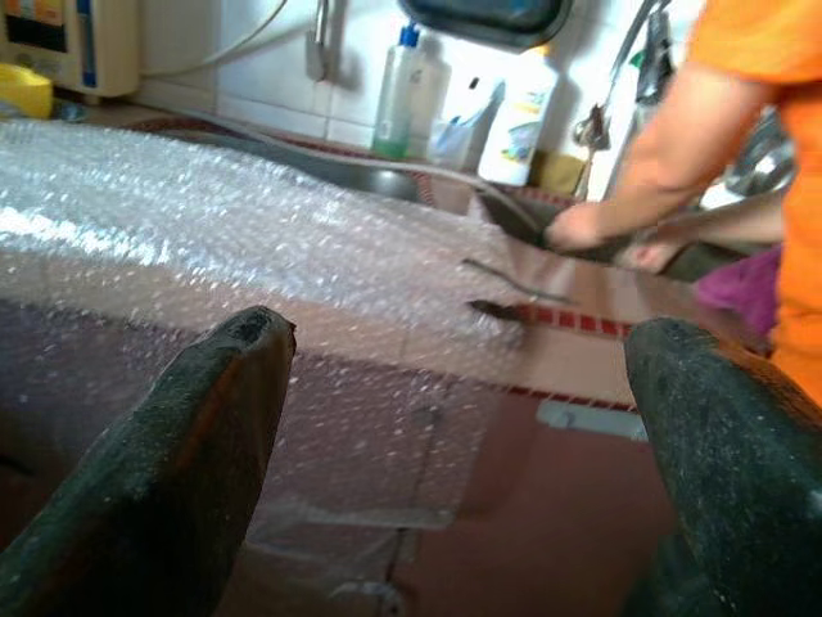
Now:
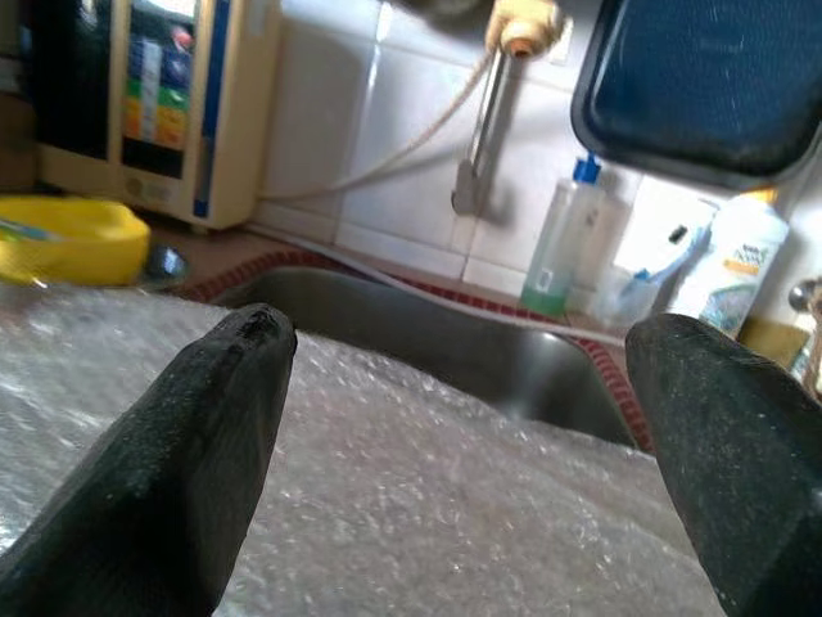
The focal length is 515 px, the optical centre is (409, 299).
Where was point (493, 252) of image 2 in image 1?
[349, 113]
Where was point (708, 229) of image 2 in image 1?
[503, 81]
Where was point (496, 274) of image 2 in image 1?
[353, 131]
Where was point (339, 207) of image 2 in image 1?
[215, 81]
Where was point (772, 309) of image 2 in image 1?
[560, 144]
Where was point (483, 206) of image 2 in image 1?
[335, 73]
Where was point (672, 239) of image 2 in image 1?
[470, 87]
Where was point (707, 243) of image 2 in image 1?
[503, 93]
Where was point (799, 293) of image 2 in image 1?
[579, 131]
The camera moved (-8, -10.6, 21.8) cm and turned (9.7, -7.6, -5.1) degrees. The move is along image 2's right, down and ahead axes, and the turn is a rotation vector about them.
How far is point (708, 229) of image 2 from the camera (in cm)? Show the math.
Match in image 1: (503, 81)
Lens distortion: small
With the camera's turn undone = (503, 81) rotated by (-9.7, 7.6, 5.1) degrees = (584, 184)
Disparity in x = 584 − 708 = -124 px
Pixels from centre = 584 − 409 = 175 px
Depth = (focal length × move right − pixels from centre × move ahead) / disparity = (515 × (-8) − 175 × 21.8) / (-124) = (-4120 − 3815) / (-124) = -7935 / (-124) = 64.0 cm
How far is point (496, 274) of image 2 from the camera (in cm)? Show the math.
Match in image 1: (353, 131)
Lens distortion: small
With the camera's turn undone = (353, 131) rotated by (-9.7, 7.6, 5.1) degrees = (433, 223)
Disparity in x = 433 − 496 = -63 px
Pixels from centre = 433 − 409 = 24 px
Depth = (focal length × move right − pixels from centre × move ahead) / disparity = (515 × (-8) − 24 × 21.8) / (-63) = (-4120 − 523.2) / (-63) = -4643.2 / (-63) = 73.7 cm
